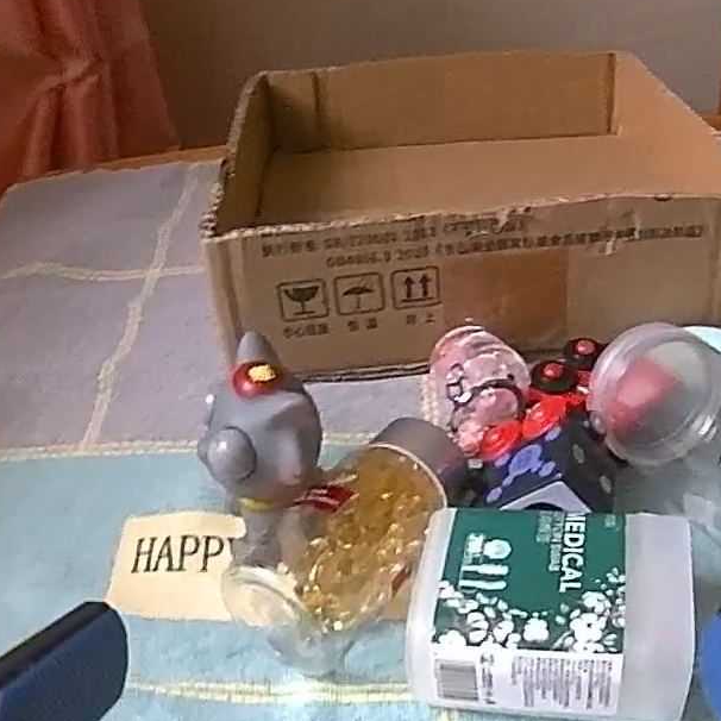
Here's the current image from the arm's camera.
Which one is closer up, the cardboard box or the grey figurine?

grey figurine

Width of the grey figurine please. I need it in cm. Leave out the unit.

4.3

